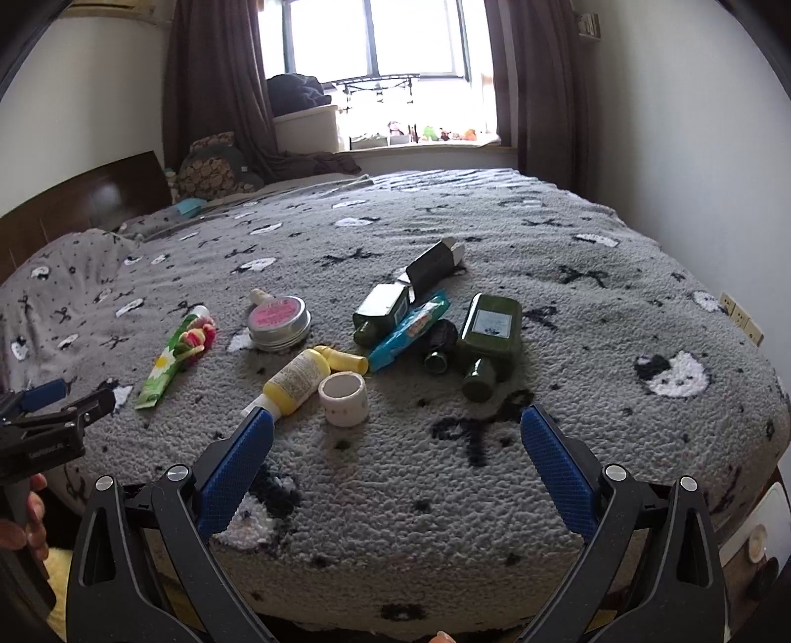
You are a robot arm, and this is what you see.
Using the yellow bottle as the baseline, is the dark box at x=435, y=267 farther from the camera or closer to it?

farther

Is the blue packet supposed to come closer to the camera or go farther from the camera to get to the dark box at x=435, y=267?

farther

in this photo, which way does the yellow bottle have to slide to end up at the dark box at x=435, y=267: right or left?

right

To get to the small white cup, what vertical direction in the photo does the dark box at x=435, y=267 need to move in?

down

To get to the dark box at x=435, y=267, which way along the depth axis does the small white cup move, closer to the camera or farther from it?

farther

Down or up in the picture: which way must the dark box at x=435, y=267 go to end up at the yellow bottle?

down

